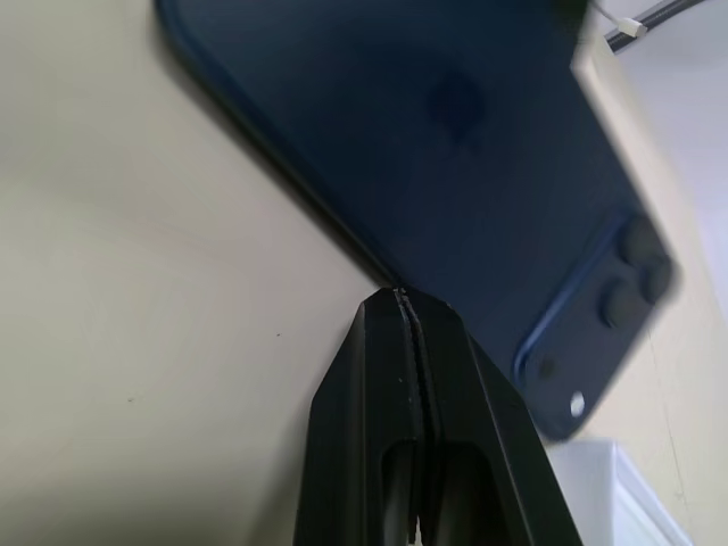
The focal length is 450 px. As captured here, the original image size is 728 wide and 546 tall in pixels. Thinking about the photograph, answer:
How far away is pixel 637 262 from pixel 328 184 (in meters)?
0.14

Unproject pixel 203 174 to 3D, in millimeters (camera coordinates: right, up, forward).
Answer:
(-28, 18, 82)

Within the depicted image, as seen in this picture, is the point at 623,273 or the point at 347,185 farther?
the point at 623,273

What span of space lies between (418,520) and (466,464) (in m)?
0.01

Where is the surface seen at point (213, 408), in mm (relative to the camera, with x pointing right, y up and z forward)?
(-25, -23, 76)

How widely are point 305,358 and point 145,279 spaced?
1.30 inches

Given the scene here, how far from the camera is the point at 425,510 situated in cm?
6.2

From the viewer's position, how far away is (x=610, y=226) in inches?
6.46

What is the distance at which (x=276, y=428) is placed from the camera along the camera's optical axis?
8.1cm

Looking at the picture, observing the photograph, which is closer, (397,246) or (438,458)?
(438,458)

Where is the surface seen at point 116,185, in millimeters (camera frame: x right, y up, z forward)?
(-40, 14, 74)

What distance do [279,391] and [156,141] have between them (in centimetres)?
5.0

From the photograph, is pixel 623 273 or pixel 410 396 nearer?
pixel 410 396

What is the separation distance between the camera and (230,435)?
0.250 ft

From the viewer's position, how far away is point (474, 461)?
56mm

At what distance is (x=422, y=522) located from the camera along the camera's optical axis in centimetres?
6.3

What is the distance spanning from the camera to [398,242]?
0.335ft

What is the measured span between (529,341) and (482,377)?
64 millimetres

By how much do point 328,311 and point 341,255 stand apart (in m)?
0.01

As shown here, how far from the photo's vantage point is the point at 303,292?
0.09 meters

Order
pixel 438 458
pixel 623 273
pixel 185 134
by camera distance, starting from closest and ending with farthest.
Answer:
pixel 438 458 → pixel 185 134 → pixel 623 273

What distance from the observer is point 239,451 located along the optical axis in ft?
0.25

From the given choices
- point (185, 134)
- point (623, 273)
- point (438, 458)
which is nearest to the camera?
point (438, 458)
